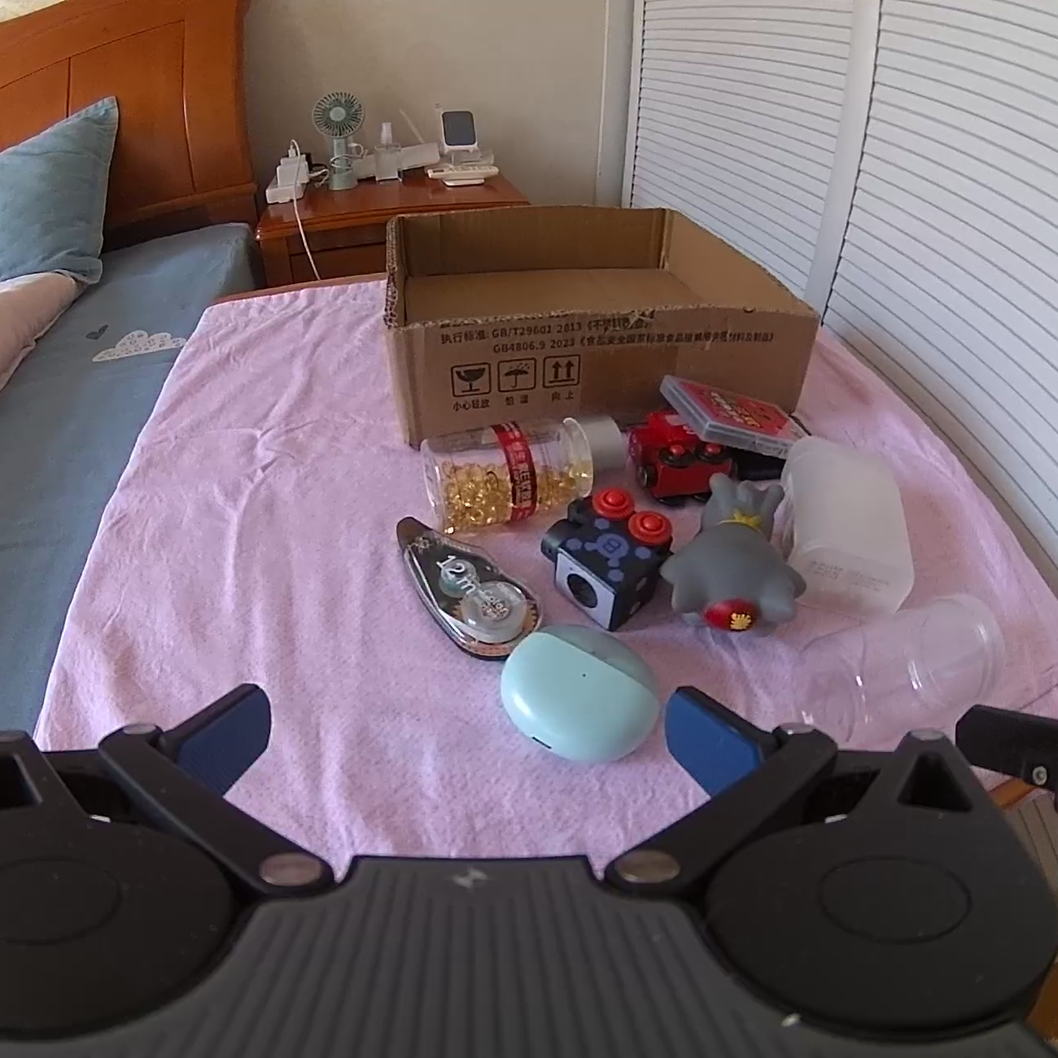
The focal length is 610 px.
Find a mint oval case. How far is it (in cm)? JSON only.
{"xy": [577, 692], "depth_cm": 20.8}
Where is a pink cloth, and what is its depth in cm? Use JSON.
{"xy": [281, 521], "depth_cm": 30.4}
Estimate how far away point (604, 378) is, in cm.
31.5
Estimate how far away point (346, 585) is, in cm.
27.3
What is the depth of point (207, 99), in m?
0.831
